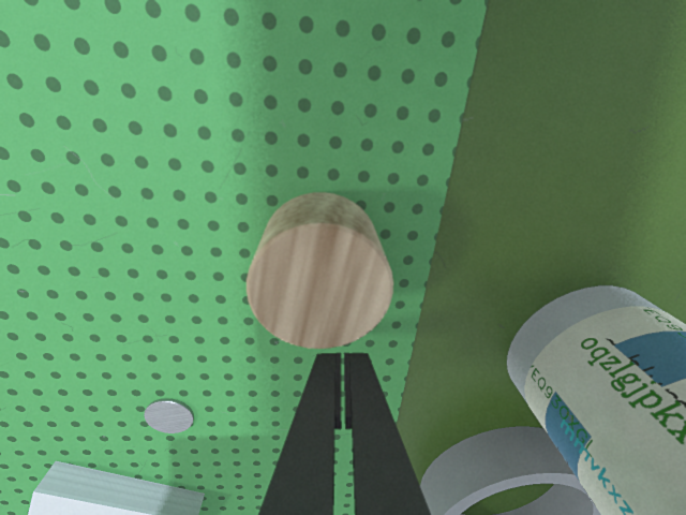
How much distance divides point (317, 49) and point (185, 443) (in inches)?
7.08

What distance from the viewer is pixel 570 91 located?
0.343 feet

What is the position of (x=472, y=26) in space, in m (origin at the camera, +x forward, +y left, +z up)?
(0.095, -0.037, 0.065)

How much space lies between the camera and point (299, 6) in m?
0.09

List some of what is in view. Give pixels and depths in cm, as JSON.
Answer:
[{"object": "coin", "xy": [168, 415], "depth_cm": 15.2}, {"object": "cylinder", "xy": [319, 273], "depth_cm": 9.1}, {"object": "block", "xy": [107, 495], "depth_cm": 16.2}]

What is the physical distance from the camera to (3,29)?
0.09 metres

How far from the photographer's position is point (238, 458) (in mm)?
172

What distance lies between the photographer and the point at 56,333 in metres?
0.13

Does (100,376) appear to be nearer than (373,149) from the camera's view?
No

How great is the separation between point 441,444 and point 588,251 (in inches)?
4.76

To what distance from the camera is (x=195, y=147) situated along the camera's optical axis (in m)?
0.10

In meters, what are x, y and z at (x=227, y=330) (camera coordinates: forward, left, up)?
(0.136, 0.047, -0.030)

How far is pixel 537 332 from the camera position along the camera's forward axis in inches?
5.41

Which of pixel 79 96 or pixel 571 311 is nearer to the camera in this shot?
pixel 79 96

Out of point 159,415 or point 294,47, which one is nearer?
point 294,47

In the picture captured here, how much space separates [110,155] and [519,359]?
0.560ft

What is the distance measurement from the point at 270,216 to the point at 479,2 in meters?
0.09

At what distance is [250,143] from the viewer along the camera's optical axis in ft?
0.34
